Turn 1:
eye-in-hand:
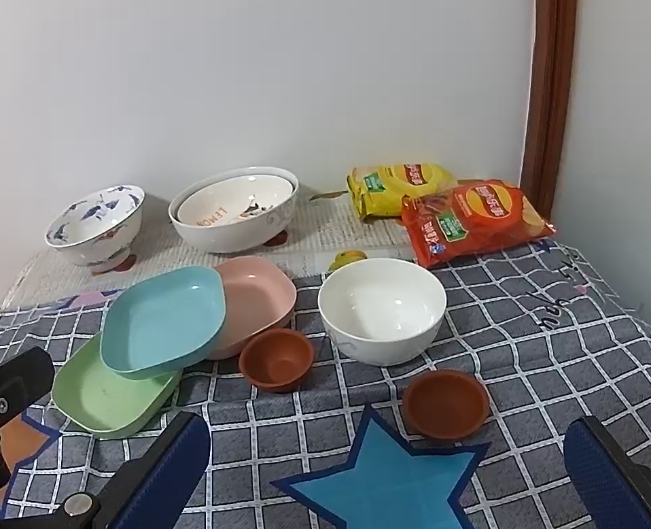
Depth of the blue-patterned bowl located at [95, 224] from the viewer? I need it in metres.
roughly 0.657 meters
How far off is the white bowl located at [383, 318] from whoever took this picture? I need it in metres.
roughly 0.434 meters
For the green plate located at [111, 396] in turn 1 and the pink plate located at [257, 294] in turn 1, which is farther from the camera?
the pink plate
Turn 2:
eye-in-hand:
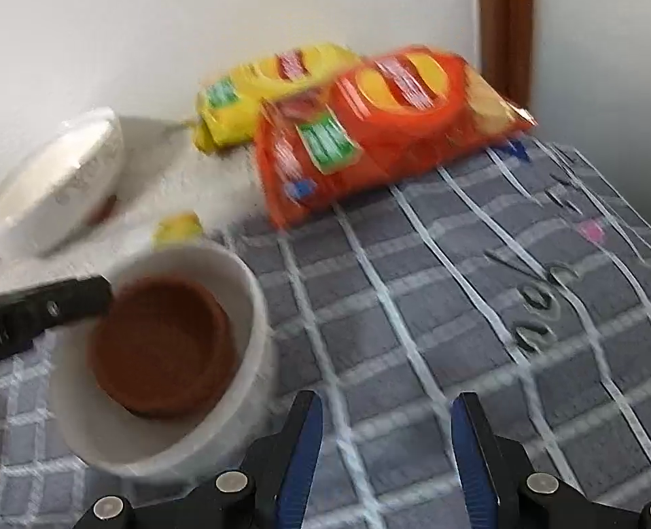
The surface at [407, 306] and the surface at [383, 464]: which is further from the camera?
the surface at [407, 306]
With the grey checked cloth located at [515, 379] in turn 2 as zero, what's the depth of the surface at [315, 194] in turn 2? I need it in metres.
roughly 0.097 meters
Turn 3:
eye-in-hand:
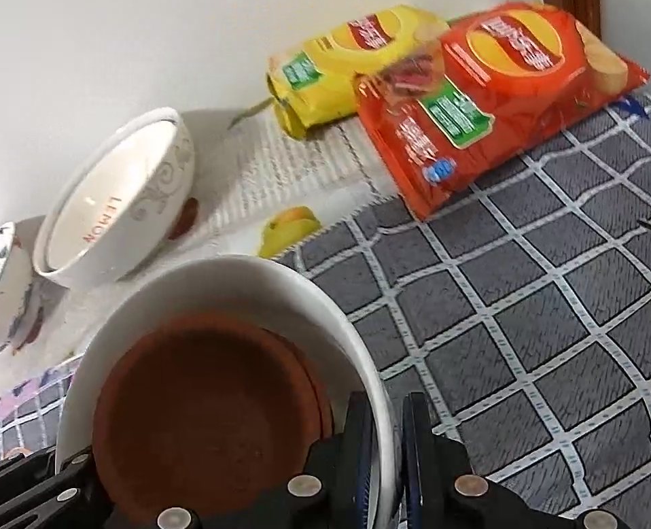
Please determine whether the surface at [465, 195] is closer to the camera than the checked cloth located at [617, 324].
no
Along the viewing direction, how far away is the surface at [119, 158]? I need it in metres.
roughly 0.417 meters
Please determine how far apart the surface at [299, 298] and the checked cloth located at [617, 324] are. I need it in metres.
roughly 0.150 meters
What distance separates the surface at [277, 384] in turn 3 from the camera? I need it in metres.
roughly 0.120 meters
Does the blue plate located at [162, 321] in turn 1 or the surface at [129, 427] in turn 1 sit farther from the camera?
the blue plate located at [162, 321] in turn 1
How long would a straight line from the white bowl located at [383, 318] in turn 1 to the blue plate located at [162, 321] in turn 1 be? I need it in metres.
roughly 0.239 meters
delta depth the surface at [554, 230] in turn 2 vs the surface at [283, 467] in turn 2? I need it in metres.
roughly 0.153 meters
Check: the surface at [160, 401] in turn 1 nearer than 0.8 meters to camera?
yes
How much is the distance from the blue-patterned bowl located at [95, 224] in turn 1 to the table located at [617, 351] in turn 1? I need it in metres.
roughly 0.791 meters
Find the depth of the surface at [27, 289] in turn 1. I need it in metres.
roughly 0.587 meters
